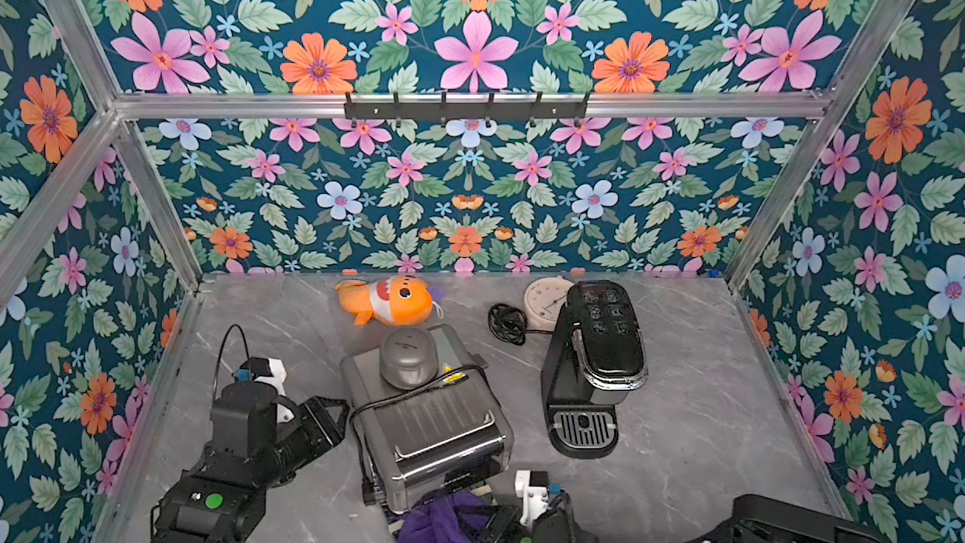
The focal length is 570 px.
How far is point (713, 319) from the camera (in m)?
1.16
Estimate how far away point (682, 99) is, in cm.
96.3
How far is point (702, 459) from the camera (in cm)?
96.4
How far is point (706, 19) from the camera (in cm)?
85.5
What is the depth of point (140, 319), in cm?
108.3
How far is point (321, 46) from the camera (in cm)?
88.3
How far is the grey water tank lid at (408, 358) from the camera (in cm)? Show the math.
Real size ≈ 8.3 cm
Opposite edges: (408, 326), (408, 391)
Size in the image = 391 - 326 = 65 px
Depth = focal length · real size / size in the image = 570 · 8.3 / 65 = 72.8 cm
